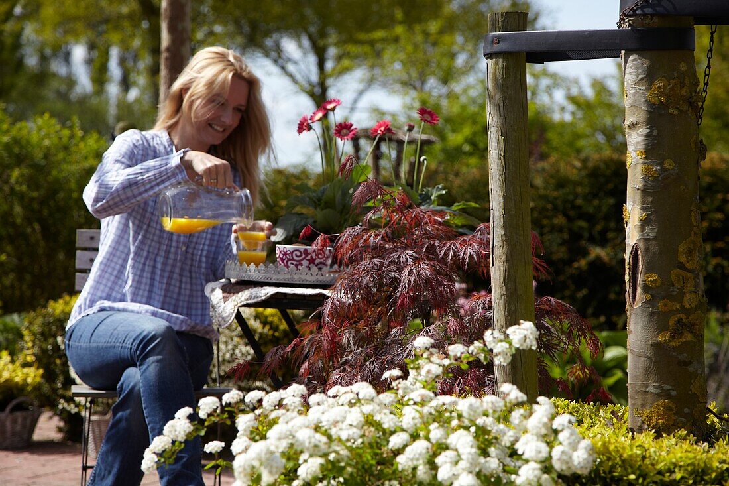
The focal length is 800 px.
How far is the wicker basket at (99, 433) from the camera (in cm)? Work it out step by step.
Endpoints: (101, 414), (92, 459)
Physical size ≈ 24.9 cm
Size in the image = sqrt((101 - 92)^2 + (459 - 414)^2) = 46 px
Depth = focal length * physical size / size in the image = 800 * 24.9 / 46 = 433.0 cm
